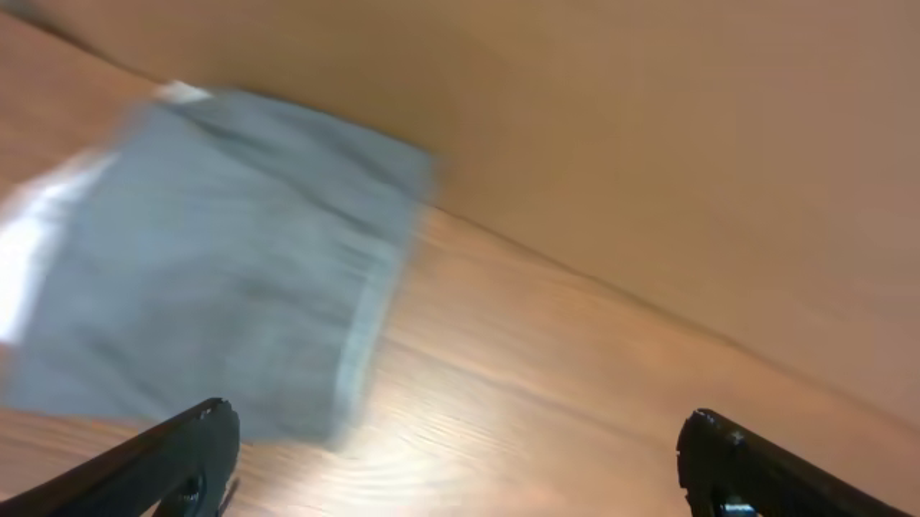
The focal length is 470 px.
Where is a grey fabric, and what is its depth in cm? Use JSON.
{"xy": [216, 295], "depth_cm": 37.3}
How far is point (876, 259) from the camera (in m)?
0.401
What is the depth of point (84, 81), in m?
0.460
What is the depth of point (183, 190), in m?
0.387
